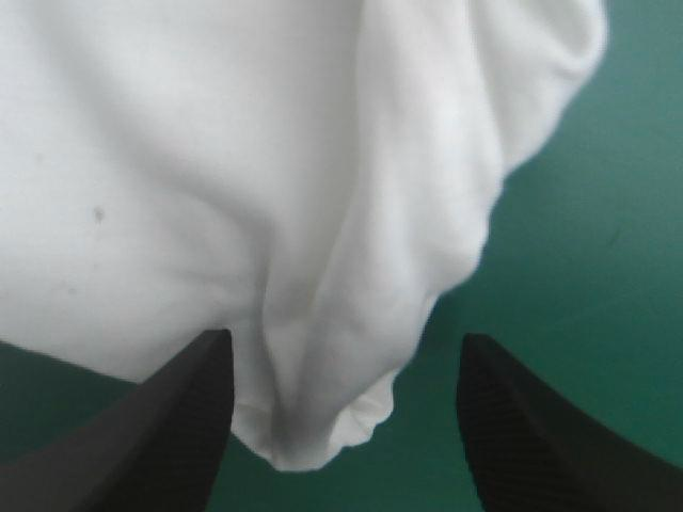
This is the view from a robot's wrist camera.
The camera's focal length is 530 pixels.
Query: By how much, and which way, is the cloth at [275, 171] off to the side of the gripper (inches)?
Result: 0.6 inches left
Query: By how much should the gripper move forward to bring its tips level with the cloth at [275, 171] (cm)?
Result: ~0.6 centimetres
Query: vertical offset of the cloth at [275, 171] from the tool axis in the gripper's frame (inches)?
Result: 1.8 inches up
